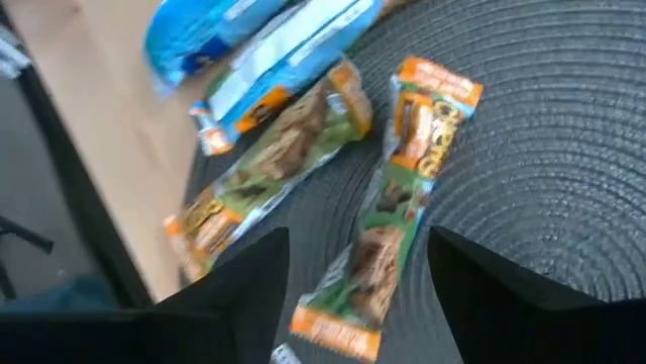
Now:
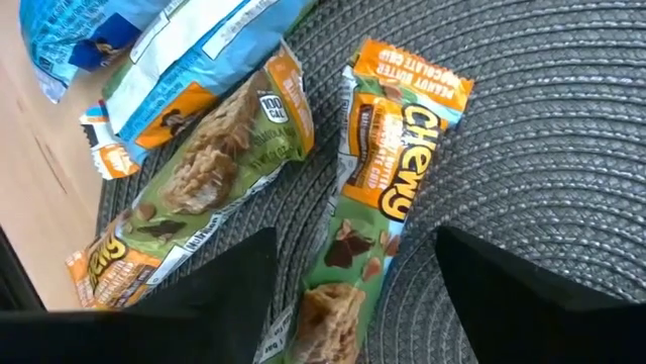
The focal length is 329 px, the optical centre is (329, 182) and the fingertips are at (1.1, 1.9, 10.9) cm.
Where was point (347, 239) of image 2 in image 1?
[393, 192]
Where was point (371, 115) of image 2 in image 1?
[411, 107]
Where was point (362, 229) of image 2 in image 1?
[404, 185]
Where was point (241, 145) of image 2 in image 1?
[316, 128]
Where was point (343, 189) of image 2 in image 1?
[390, 158]
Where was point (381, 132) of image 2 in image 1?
[418, 119]
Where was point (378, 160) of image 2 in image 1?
[415, 138]
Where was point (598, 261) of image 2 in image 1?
[575, 217]
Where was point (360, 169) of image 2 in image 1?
[402, 145]
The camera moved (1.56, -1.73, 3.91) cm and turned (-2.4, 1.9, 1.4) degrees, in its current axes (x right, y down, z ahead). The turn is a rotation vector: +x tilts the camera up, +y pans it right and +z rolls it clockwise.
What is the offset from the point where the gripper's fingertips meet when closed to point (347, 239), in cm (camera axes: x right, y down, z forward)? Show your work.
In image 1: (393, 192)
Lens distortion: small
Without the rotation = (393, 192) rotated by (2.4, -1.9, -1.4) degrees = (382, 177)
Disparity in y = 177 − 239 = -62 px
Pixels from centre = 177 − 182 = -5 px
Depth = (focal length × move down − pixels from centre × move ahead) ÷ disparity = (329 × (-1.73) − (-5) × 3.91) ÷ (-62) = (-569.17 − (-19.55)) ÷ (-62) = -549.62 ÷ (-62) = 8.9 cm
Right of the camera = (x − centre x) × depth ÷ focal length = (347 − 329) × 8.9 ÷ 329 = 0.5 cm
Down from the camera = (y − centre y) × depth ÷ focal length = (239 − 182) × 8.9 ÷ 329 = 1.5 cm
Offset = (right, down, depth) − fingertips = (0.5, 1.5, 8.9) − (1.1, 1.9, 10.9) = (-0.6, -0.4, -2.0) cm
Between the fingers? maybe
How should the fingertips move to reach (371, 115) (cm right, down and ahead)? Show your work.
In image 1: (411, 107)
Lens distortion: small
Without the rotation = (411, 107) rotated by (2.4, -1.9, -1.4) degrees = (398, 91)
Disparity in x = 398 − 371 = 27 px
Pixels from centre = 398 − 329 = 69 px
Depth = (focal length × move right − pixels from centre × move ahead) ÷ disparity = (329 × 1.56 − 69 × 3.91) ÷ 27 = (513.24 − 269.79) ÷ 27 = 243.45 ÷ 27 = 9.0 cm
Right of the camera = (x − centre x) × depth ÷ focal length = (371 − 329) × 9.0 ÷ 329 = 1.1 cm
Down from the camera = (y − centre y) × depth ÷ focal length = (115 − 182) × 9.0 ÷ 329 = -1.8 cm
Offset = (right, down, depth) − fingertips = (1.1, -1.8, 9.0) − (1.1, 1.9, 10.9) = (0.0, -3.7, -1.9) cm
Between the fingers? no
